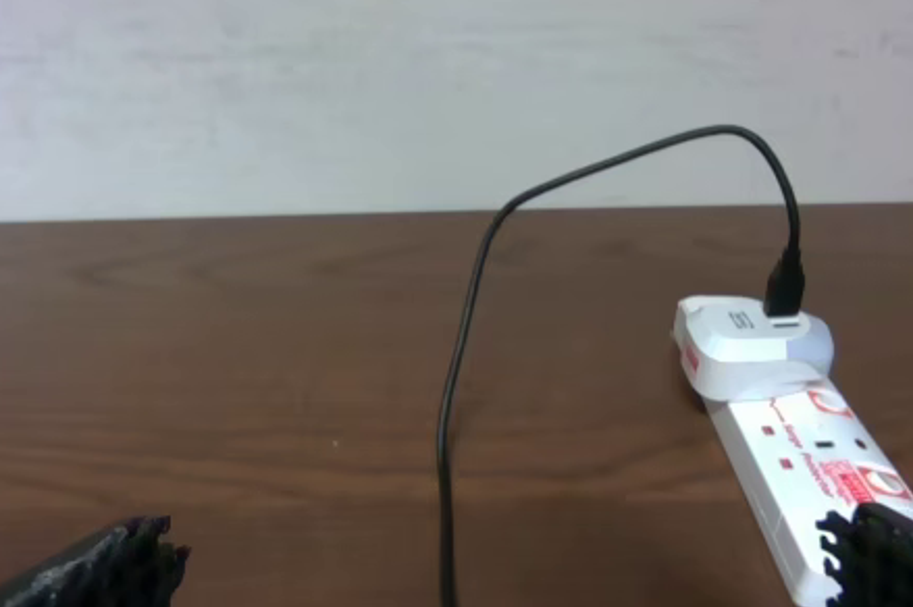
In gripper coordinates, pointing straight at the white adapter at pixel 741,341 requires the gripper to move down.
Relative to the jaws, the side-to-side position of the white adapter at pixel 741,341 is 0.119 metres to the right.
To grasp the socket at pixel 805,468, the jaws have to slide right.
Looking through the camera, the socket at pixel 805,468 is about 0.288 metres away.
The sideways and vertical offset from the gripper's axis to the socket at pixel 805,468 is 0.136 metres to the right and 0.103 metres down.
